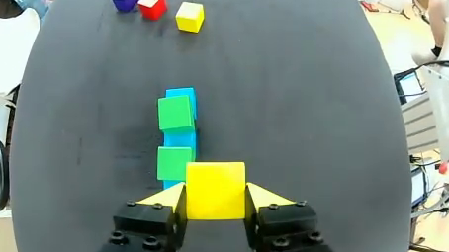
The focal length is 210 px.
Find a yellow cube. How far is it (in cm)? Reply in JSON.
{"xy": [216, 184], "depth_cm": 10.7}
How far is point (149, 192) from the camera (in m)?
0.22
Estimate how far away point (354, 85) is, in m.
0.26
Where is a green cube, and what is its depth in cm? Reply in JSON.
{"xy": [176, 117], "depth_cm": 18.8}
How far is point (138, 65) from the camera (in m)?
0.27
